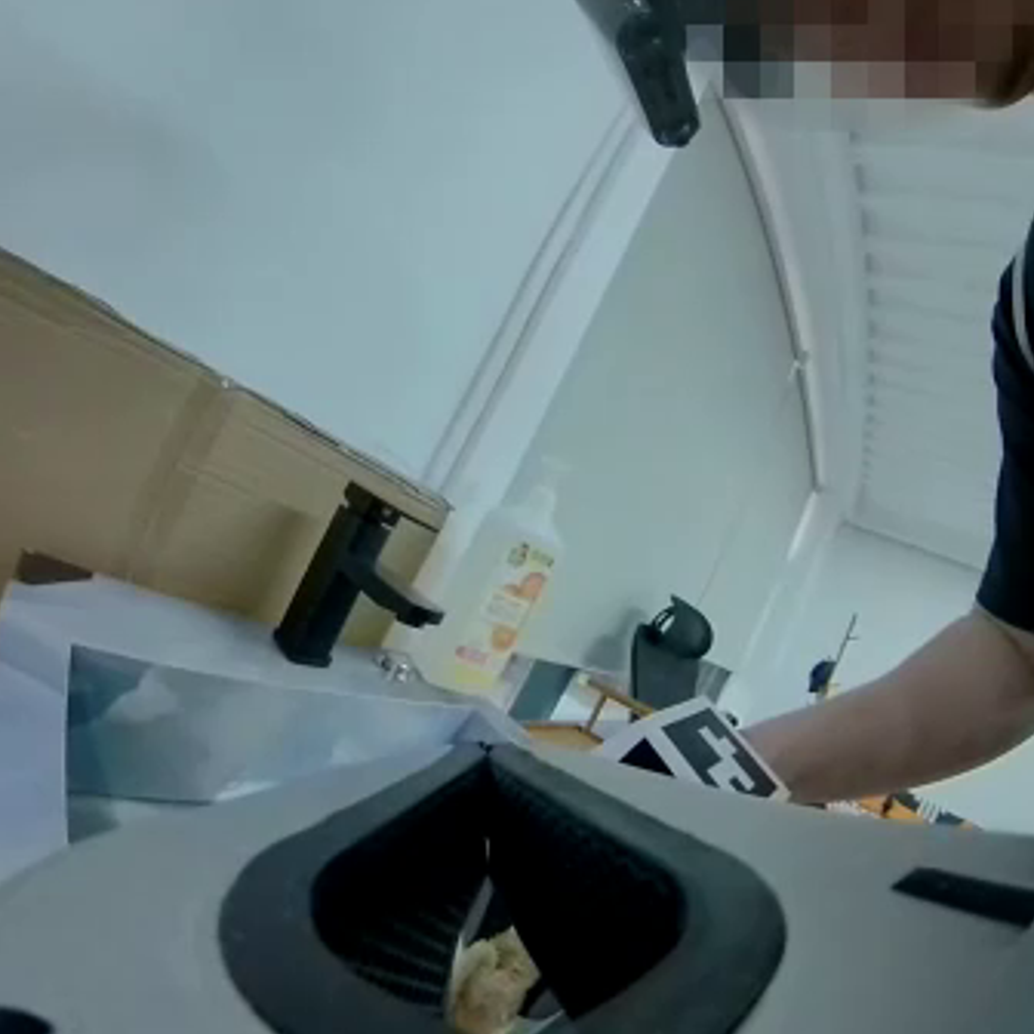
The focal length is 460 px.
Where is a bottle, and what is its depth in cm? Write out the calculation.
Pixel: (503, 573)
Edge pixels: (462, 554), (541, 597)
Apparent size = sqrt((541 - 462)^2 + (597 - 554)^2) = 90 px
Physical size: about 10.5 cm
Depth = focal length * physical size / apparent size = 460 * 10.5 / 90 = 53.7 cm
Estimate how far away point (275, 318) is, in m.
0.415
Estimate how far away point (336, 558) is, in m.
0.394
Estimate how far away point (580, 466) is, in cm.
112.3
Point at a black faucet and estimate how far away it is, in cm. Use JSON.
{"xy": [346, 570], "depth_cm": 38.1}
